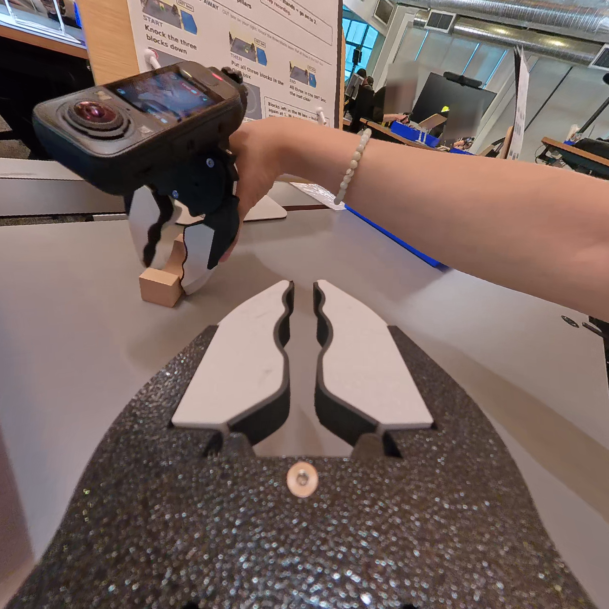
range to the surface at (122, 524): 0.043 metres
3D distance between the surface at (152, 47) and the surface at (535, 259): 0.389 metres
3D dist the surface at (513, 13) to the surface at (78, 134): 7.163 metres
